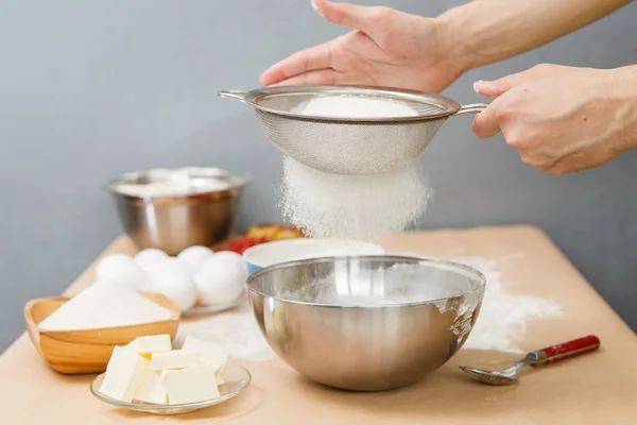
- real length of the stainless steel mixing bowl at pixel column 366, row 317 (metres): 0.2
